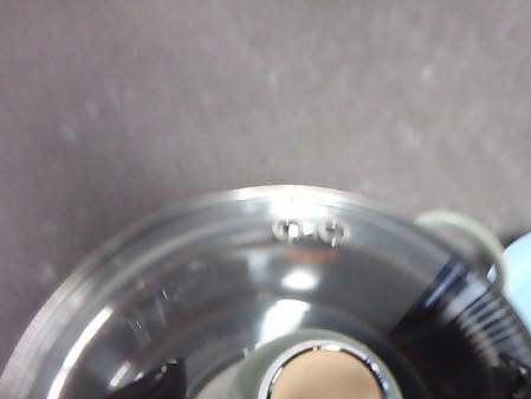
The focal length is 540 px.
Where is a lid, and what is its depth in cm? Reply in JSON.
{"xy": [324, 343], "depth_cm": 18.8}
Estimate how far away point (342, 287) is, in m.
0.30
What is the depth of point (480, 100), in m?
0.53
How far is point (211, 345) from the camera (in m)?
0.29
